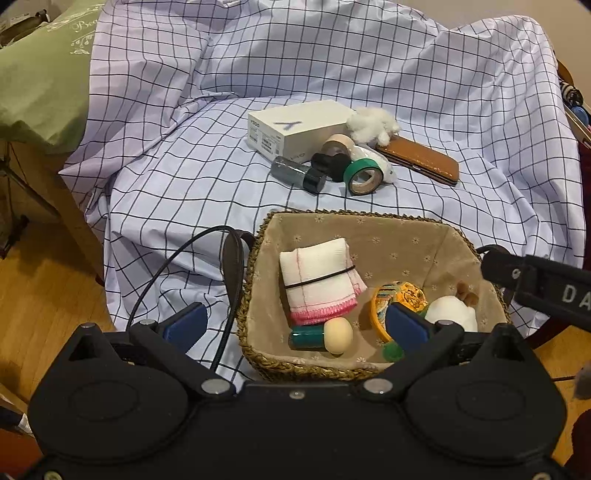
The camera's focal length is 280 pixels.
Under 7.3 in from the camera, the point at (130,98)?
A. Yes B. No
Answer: B.
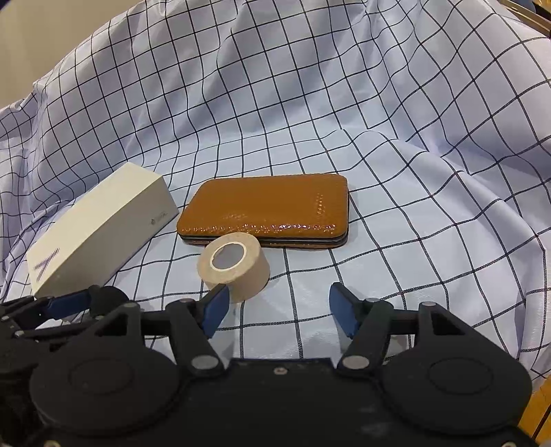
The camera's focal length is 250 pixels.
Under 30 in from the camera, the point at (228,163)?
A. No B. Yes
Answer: B.
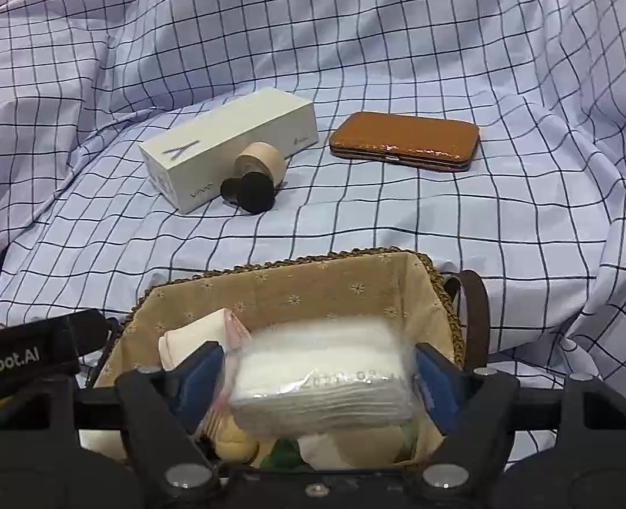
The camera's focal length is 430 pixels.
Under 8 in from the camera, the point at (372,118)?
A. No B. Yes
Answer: A.
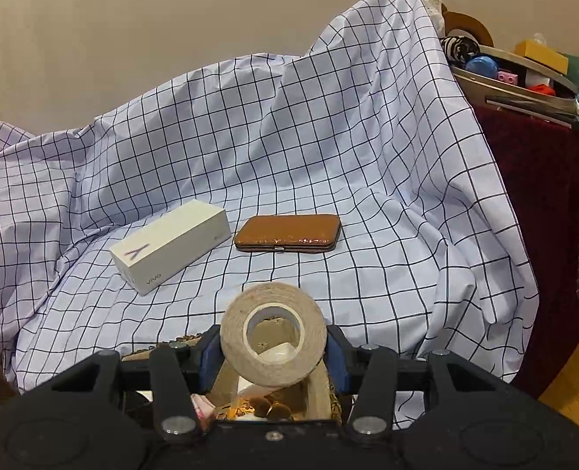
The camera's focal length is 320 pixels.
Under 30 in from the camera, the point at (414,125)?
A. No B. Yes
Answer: B.
